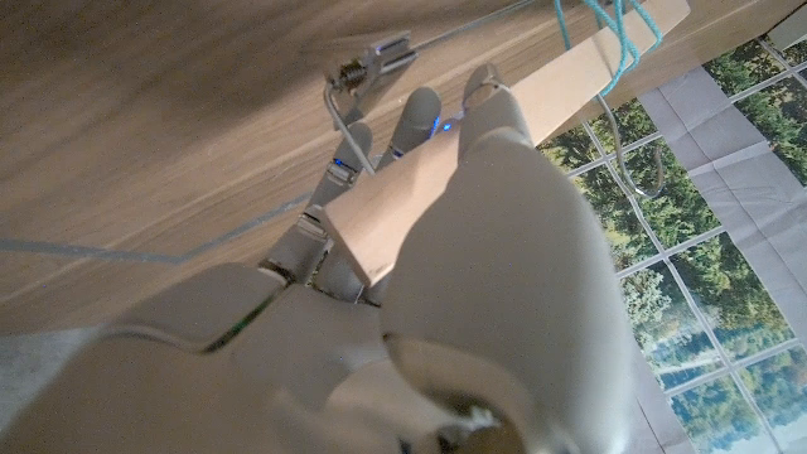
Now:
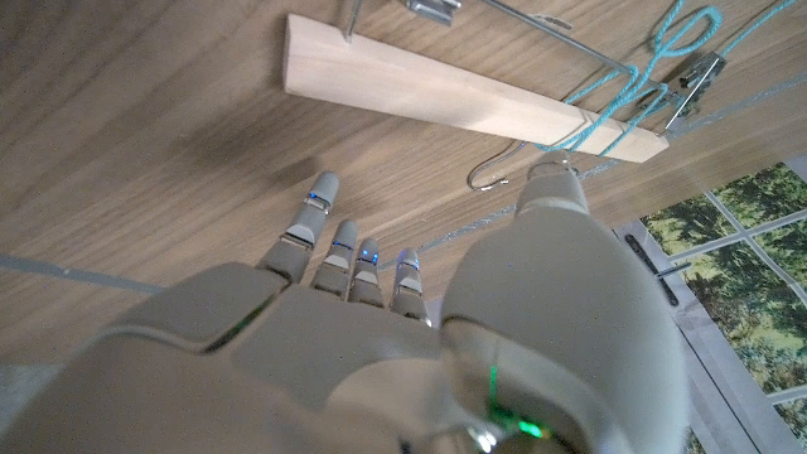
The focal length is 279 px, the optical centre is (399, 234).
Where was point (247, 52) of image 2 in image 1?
out of view
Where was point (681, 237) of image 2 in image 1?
[562, 163]
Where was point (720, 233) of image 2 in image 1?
[589, 159]
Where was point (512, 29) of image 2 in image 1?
out of view
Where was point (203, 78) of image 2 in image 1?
out of view
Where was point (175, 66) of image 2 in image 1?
out of view
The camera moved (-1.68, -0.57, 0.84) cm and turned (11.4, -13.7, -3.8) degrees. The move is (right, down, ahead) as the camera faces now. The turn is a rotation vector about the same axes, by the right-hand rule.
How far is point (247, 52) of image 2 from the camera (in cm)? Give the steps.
In image 1: out of view, so can't triangulate
Estimated depth ≈ 11.6 cm
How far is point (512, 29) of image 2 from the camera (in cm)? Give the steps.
In image 1: out of view, so can't triangulate
Estimated depth ≈ 14.2 cm
